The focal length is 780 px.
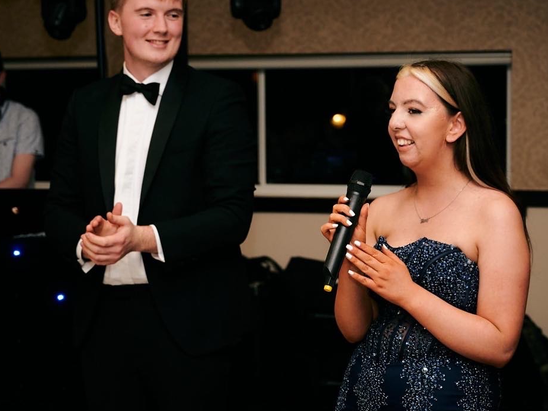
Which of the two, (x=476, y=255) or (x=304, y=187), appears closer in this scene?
(x=476, y=255)

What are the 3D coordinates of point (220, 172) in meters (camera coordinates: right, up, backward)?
(-0.14, 0.08, -1.99)

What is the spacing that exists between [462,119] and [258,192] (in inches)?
123

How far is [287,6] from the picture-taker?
4427 millimetres

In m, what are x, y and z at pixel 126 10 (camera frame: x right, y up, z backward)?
(-0.38, 0.51, -2.03)

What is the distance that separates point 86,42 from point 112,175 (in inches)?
116

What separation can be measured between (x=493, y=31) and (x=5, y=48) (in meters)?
2.92

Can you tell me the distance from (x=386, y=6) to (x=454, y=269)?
9.85ft

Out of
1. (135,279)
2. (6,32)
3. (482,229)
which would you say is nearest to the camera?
(482,229)

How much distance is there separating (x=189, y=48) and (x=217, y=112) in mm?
2756

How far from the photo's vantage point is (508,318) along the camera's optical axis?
1505 mm

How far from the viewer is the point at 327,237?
5.16 feet

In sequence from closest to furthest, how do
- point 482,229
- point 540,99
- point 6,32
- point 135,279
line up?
point 482,229, point 135,279, point 540,99, point 6,32

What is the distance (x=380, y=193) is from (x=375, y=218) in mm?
2854

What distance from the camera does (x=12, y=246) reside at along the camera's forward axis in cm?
283

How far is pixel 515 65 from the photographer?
4.12 m

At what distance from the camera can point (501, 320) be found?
1506mm

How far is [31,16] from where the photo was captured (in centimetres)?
481

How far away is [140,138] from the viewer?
2045 millimetres

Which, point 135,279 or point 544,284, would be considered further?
point 544,284

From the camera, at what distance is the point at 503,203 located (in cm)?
155

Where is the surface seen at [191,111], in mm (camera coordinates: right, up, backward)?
(-214, 243, -2024)

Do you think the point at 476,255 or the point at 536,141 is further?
the point at 536,141
